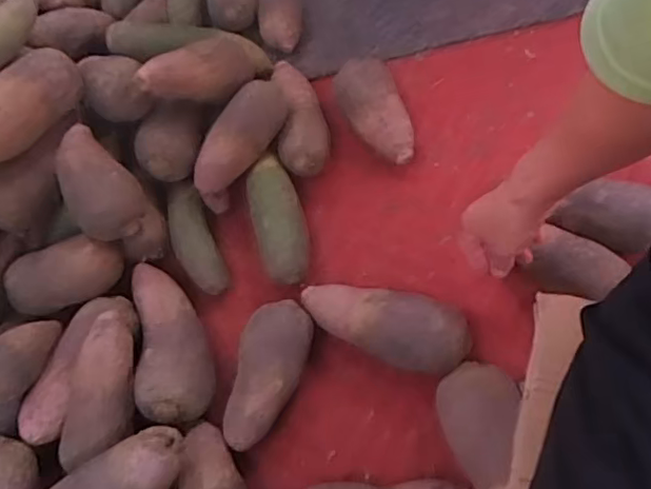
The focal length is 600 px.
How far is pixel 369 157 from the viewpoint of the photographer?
0.77m

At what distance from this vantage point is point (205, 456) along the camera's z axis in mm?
587

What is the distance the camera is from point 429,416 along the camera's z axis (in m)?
0.64

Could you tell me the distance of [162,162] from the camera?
0.69 meters

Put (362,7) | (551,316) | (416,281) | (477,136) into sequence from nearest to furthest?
(551,316), (416,281), (477,136), (362,7)

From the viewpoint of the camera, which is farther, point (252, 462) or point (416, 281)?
point (416, 281)

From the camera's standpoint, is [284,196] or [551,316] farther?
[284,196]

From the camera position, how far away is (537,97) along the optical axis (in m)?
0.79

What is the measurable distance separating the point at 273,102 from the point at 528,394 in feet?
1.44

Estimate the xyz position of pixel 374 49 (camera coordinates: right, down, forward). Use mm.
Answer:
(68, -270, 834)

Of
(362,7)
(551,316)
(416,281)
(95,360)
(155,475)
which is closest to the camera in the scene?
(551,316)

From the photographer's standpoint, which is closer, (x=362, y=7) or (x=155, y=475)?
(x=155, y=475)

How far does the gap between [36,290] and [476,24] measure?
2.155ft

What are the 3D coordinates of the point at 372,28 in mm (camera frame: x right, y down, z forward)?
(67, -309, 868)

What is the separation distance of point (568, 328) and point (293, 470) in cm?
32.3

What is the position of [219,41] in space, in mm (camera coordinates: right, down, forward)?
(-125, -240, 714)

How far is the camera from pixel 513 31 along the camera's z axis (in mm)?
829

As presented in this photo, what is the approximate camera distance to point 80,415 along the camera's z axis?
587mm

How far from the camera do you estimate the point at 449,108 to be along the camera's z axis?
2.623 feet

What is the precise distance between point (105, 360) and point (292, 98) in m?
0.37

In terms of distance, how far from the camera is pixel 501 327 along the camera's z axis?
2.171ft

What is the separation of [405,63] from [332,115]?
140 mm

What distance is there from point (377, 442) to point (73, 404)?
12.02 inches
